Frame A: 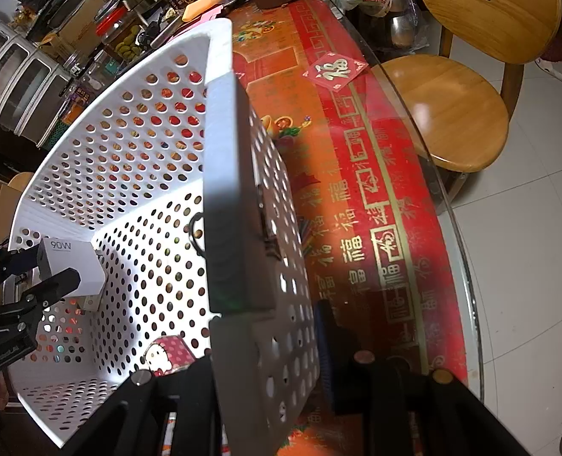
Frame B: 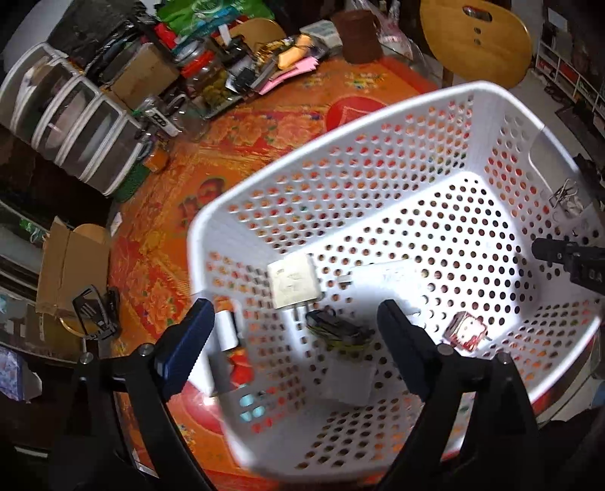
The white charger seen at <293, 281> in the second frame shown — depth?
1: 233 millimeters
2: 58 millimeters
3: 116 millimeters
1
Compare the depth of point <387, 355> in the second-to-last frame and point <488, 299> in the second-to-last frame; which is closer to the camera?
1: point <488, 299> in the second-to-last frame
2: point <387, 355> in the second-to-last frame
2
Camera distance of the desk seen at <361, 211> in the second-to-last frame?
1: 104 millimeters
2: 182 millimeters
2
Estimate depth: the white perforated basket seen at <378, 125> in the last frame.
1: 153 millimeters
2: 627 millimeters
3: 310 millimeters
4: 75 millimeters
1
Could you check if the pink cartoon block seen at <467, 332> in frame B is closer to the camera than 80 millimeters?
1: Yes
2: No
2
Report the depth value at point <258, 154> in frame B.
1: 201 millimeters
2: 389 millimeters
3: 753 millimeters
2
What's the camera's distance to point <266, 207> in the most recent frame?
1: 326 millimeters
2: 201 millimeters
2
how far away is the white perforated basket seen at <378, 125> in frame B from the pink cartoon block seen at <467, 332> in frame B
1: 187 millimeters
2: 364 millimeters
1
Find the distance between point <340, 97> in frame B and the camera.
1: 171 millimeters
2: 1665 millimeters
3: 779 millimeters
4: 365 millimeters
4
